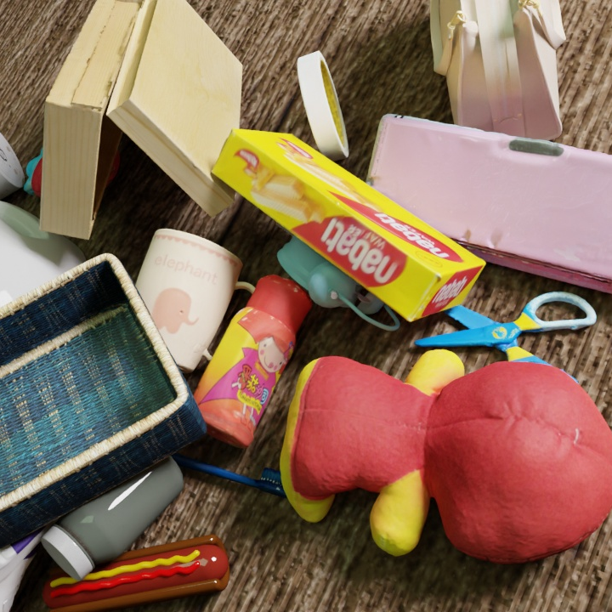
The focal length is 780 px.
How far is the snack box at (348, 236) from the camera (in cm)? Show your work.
Edges: (222, 146), (462, 303)
True size ≈ 21.7 cm
Size in the image = √((462 - 222)² + (303 - 146)²) = 287 px
Distance = focal length · true size / size in the image = 780 · 21.7 / 287 = 59.0 cm
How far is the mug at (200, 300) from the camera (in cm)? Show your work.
Edges: (239, 259), (171, 354)
True size ≈ 9.9 cm
Size in the image = √((239 - 171)² + (354 - 259)²) = 117 px
Distance = focal length · true size / size in the image = 780 · 9.9 / 117 = 66.0 cm
